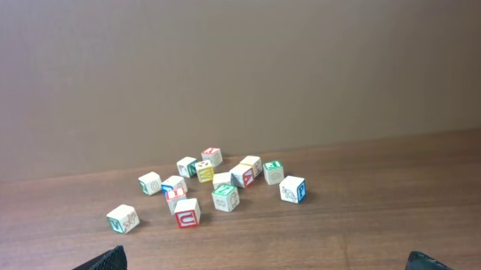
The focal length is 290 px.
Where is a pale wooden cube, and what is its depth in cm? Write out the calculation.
Position in the image: (123, 217)
Edges: (111, 227), (135, 211)
Size in the image = sqrt((135 - 111)^2 + (227 - 211)^2) = 29 px
Actual size: about 4.2 cm
Depth = focal length * actual size / size in the image = 290 * 4.2 / 29 = 42.0 cm
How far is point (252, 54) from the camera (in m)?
0.56
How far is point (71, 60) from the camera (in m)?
0.57
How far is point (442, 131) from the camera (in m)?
0.61
